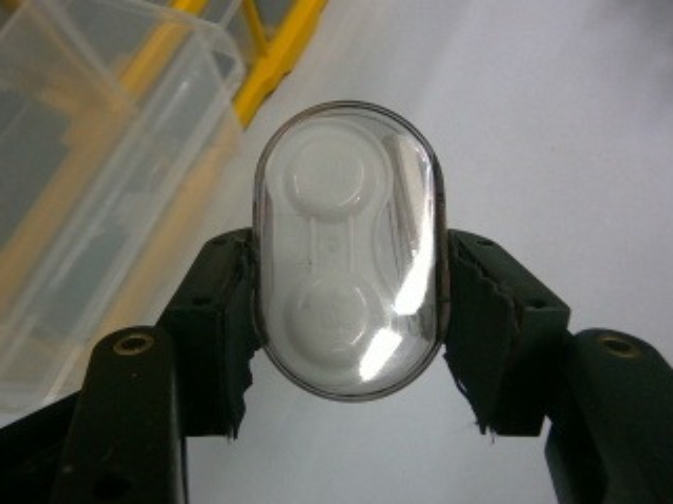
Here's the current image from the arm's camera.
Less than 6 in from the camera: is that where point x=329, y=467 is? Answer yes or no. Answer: no
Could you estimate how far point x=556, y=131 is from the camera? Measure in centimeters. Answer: about 34 cm
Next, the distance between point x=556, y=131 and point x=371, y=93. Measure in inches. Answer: about 5 in
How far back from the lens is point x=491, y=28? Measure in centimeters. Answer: about 37 cm
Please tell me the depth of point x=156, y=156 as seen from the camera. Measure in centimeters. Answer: about 27 cm
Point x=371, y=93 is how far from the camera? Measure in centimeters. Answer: about 36 cm
